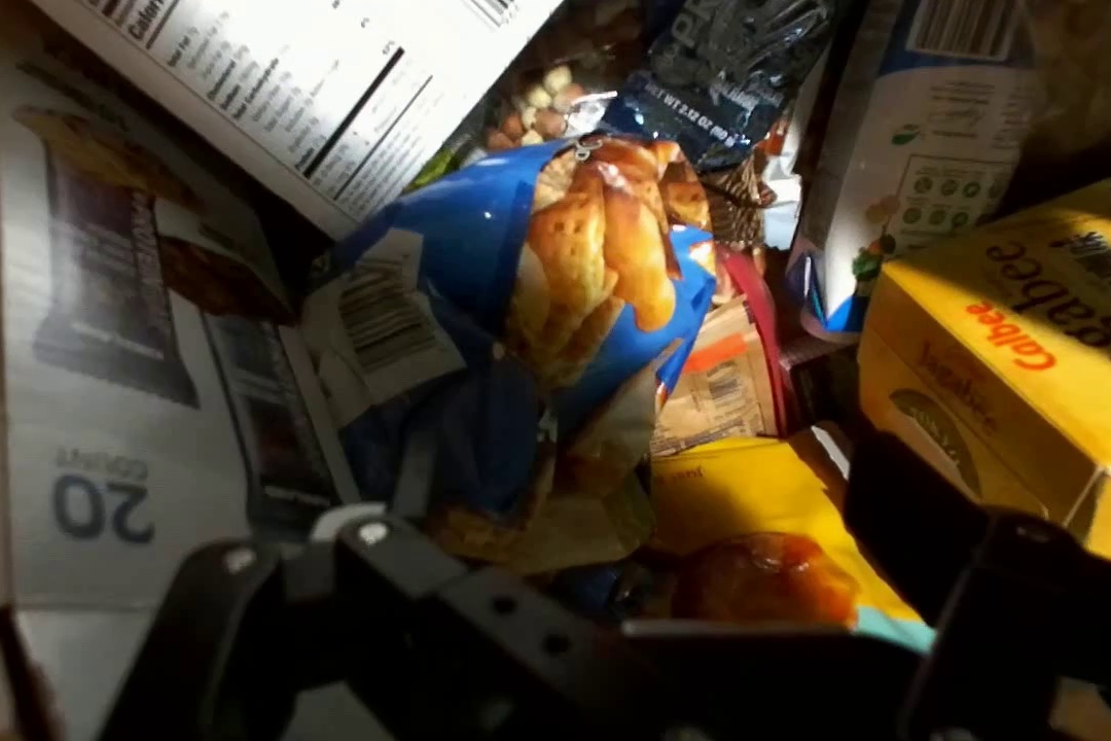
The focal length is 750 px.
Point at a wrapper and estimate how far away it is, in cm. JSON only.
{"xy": [508, 300], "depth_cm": 21.2}
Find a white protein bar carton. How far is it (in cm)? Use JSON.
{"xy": [938, 80], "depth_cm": 24.7}
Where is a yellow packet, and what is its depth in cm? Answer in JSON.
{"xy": [746, 516], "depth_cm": 28.3}
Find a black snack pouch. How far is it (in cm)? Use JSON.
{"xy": [737, 49], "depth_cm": 26.3}
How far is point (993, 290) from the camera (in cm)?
24.1
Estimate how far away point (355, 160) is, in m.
0.22
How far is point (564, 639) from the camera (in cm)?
8.6
